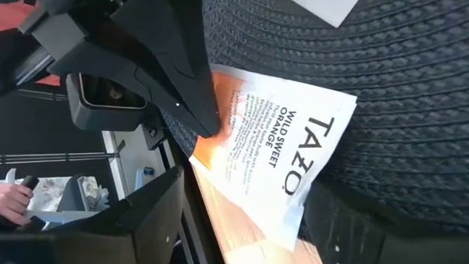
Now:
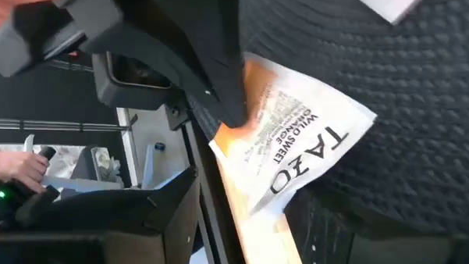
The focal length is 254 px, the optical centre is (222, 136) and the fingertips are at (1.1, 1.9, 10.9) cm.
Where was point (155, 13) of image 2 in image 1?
[116, 31]
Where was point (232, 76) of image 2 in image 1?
[200, 88]
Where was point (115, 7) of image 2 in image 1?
[79, 29]
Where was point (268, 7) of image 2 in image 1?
[230, 23]
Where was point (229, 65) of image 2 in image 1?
[195, 76]
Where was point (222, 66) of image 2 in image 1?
[188, 78]
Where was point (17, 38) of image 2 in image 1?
out of view
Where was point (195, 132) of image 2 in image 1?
[172, 149]
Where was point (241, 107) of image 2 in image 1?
[214, 116]
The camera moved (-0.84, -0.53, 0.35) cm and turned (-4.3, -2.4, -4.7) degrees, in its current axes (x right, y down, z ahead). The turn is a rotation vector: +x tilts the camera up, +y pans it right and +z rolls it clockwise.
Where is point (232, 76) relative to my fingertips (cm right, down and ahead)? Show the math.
Match in image 1: (200, 88)
Lens distortion: small
Without the rotation = (200, 88) rotated by (4.3, 2.4, 4.7) degrees = (215, 67)
Disparity in x = 215 − 232 = -17 px
Pixels from centre = 215 − 222 = -7 px
Depth = (focal length × move right − pixels from centre × move ahead) / disparity = (254 × (-0.84) − (-7) × 0.35) / (-17) = (-213.36 − (-2.45)) / (-17) = -210.91 / (-17) = 12.4 cm
Right of the camera = (x − centre x) × depth / focal length = (232 − 222) × 12.4 / 254 = 0.5 cm
Down from the camera = (y − centre y) × depth / focal length = (76 − 136) × 12.4 / 254 = -2.9 cm
From the fingertips = (right, down, depth) − fingertips = (0.5, -2.9, 12.4) − (1.1, 1.9, 10.9) = (-0.6, -4.8, 1.5) cm
Would closing now pinch that exact spot? no
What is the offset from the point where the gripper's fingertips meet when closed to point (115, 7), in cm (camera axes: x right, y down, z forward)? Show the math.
Match in image 1: (79, 29)
Lens distortion: small
Without the rotation = (79, 29) rotated by (4.3, 2.4, 4.7) degrees = (98, -3)
Disparity in x = 98 − 115 = -17 px
Pixels from centre = 98 − 222 = -124 px
Depth = (focal length × move right − pixels from centre × move ahead) / disparity = (254 × (-0.84) − (-124) × 0.35) / (-17) = (-213.36 − (-43.4)) / (-17) = -169.96 / (-17) = 10.0 cm
Right of the camera = (x − centre x) × depth / focal length = (115 − 222) × 10.0 / 254 = -4.2 cm
Down from the camera = (y − centre y) × depth / focal length = (7 − 136) × 10.0 / 254 = -5.1 cm
From the fingertips = (right, down, depth) − fingertips = (-4.2, -5.1, 10.0) − (1.1, 1.9, 10.9) = (-5.3, -7.0, -0.9) cm
Would closing now pinch that exact spot? no
